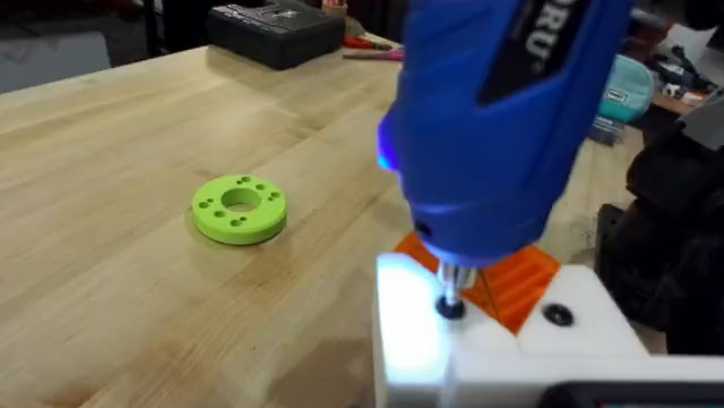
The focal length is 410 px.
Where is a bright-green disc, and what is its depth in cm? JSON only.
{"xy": [240, 203], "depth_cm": 41.8}
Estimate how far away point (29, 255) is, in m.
0.328
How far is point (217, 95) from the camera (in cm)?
60.5
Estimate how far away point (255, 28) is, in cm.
69.7
